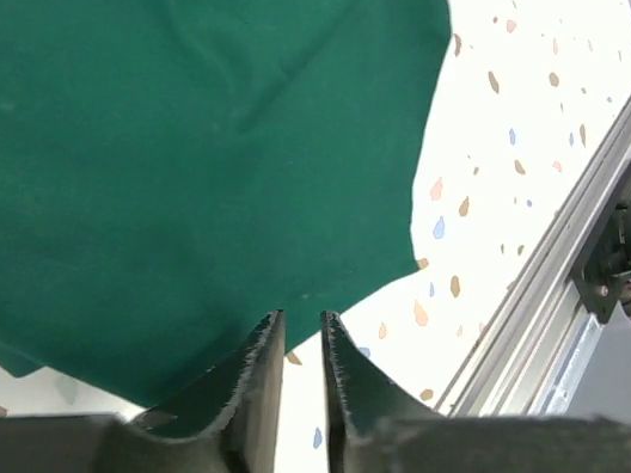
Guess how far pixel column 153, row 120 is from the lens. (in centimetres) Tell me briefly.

In this image, the depth of pixel column 153, row 120 is roughly 15.3 cm.

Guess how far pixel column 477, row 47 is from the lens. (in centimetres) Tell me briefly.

In this image, the depth of pixel column 477, row 47 is roughly 35.1 cm.

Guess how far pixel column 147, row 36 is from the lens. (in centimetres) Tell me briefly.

In this image, the depth of pixel column 147, row 36 is roughly 15.3 cm.

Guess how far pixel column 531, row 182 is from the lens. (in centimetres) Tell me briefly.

In this image, the depth of pixel column 531, row 182 is roughly 38.6 cm.

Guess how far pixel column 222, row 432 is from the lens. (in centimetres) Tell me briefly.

In this image, the depth of pixel column 222, row 432 is roughly 5.8 cm.

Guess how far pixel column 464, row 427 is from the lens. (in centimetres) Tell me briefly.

In this image, the depth of pixel column 464, row 427 is roughly 3.3 cm.

